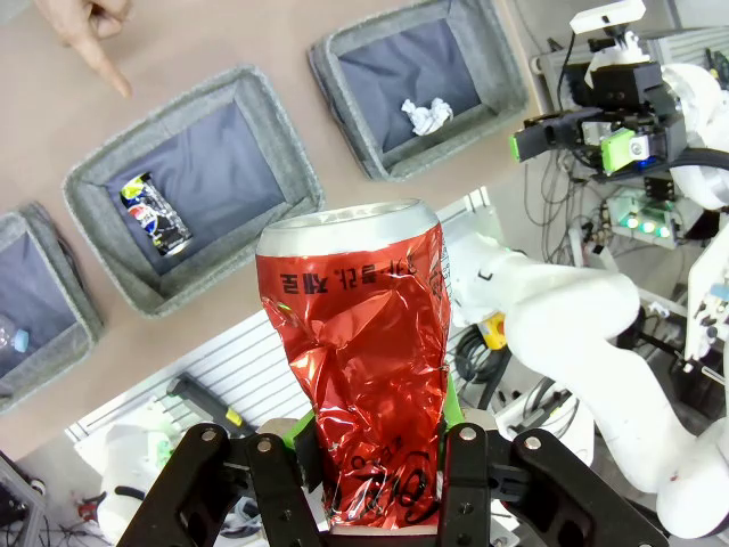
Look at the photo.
the crushed red can near 365,354 distance from viewpoint (millimetres)	104
true distance the crushed red can near 365,354 to pixel 549,84 (millimetres)	1962
pixel 310,81 z distance from camera (millimetres)	536
depth of pixel 436,166 (millimetres)	648
pixel 109,114 range from camera (millimetres)	446
